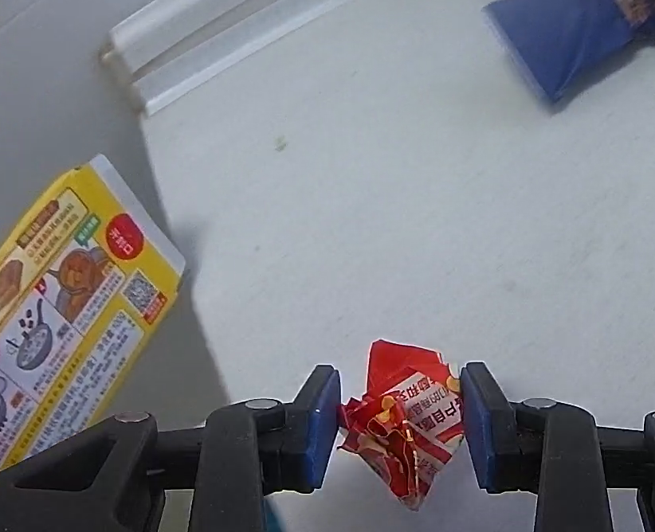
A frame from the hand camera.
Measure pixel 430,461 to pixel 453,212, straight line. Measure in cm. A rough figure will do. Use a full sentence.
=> Pixel 430,461 and pixel 453,212 are 13 centimeters apart.
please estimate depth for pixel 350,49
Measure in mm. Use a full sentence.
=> From the lens, pixel 350,49 is about 355 millimeters away.
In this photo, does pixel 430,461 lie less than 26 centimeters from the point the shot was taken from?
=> yes
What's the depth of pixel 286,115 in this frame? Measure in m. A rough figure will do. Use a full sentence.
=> The camera sees pixel 286,115 at a depth of 0.33 meters.
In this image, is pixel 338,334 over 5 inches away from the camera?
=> yes
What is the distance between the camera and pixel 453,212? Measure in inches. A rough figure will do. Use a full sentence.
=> Looking through the camera, pixel 453,212 is about 10 inches away.
